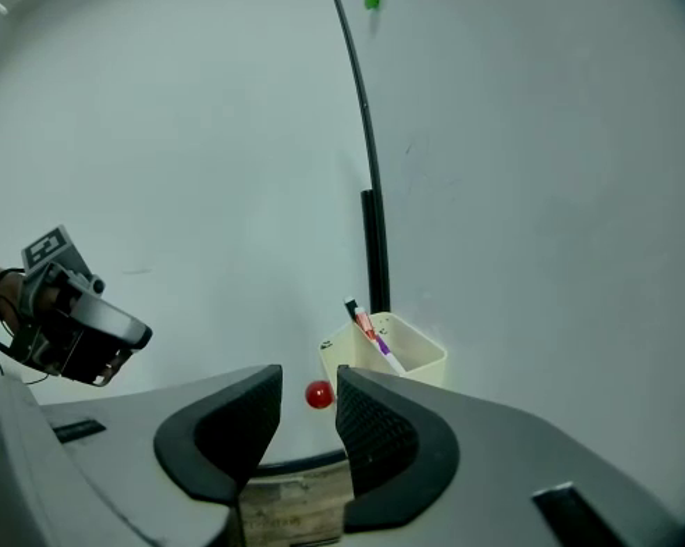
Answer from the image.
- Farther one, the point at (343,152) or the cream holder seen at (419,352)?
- Probably the point at (343,152).
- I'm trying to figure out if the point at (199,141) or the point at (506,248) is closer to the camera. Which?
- The point at (506,248), by the look of it.
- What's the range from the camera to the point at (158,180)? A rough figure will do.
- 496 mm from the camera.
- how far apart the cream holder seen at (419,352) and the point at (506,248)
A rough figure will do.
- That's roughly 144 mm.
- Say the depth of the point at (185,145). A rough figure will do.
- The point at (185,145) sits about 507 mm away.
